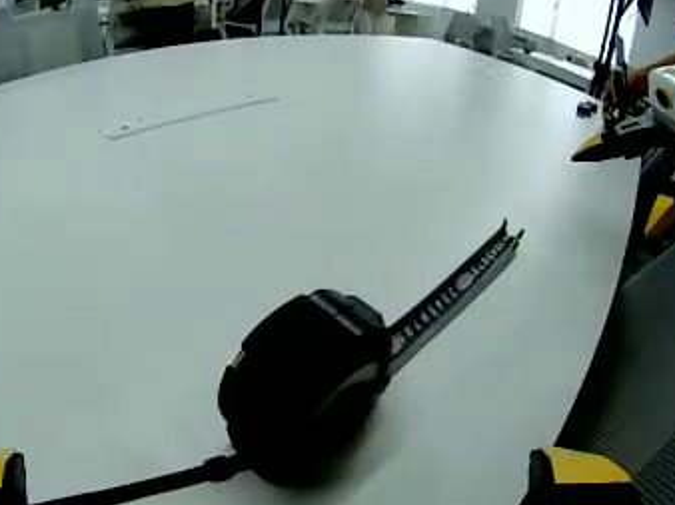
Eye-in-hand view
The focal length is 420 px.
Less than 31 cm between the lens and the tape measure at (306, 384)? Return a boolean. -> True
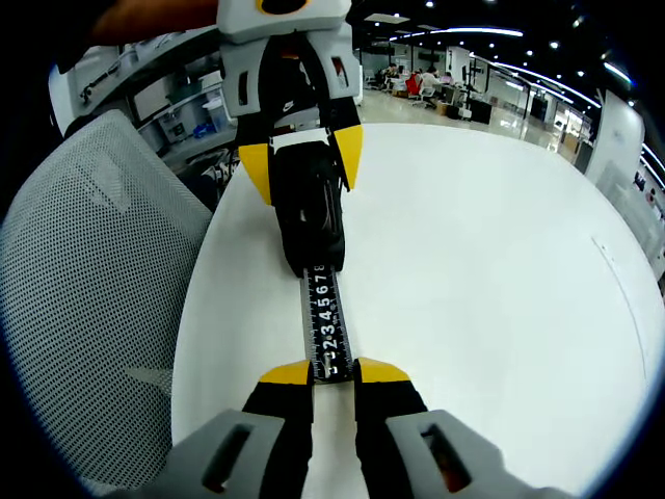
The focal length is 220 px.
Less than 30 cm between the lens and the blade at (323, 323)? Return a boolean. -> True
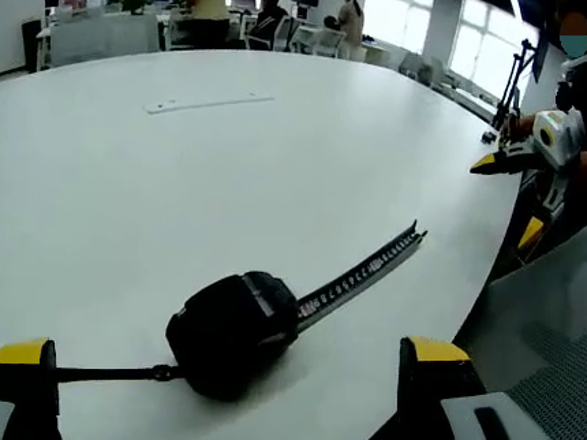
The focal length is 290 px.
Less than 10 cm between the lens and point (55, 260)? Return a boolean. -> False
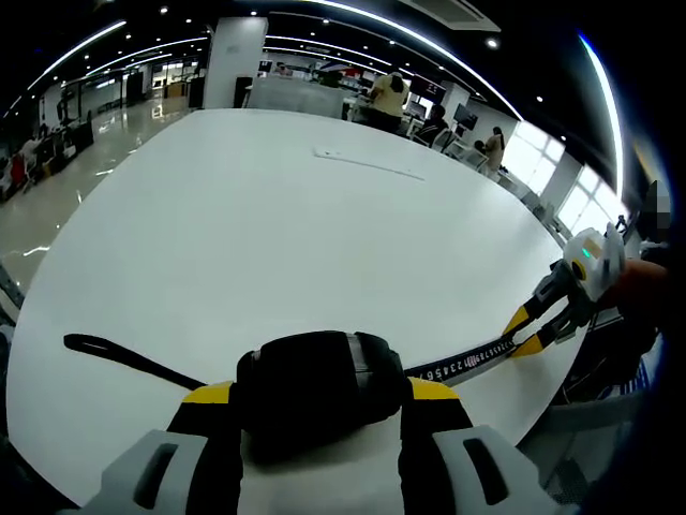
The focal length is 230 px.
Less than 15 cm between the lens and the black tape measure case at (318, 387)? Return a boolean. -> True
